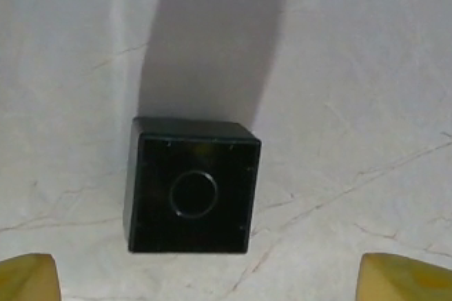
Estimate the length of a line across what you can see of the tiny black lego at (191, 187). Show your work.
Actual span ~ 3.2 cm
Edge pixels: (128, 183), (253, 191)
Span in the image = sqrt((253 - 128)**2 + (191 - 183)**2) = 125 px
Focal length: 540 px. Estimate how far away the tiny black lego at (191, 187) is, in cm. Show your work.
Distance = focal length * actual span / span in the image = 540 * 3.2 / 125 = 13.8 cm
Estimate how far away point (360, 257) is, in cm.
18.0
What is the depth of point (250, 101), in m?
0.16
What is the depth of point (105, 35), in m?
0.15
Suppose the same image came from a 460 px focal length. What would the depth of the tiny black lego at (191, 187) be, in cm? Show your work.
Distance = focal length * actual span / span in the image = 460 * 3.2 / 125 = 11.8 cm
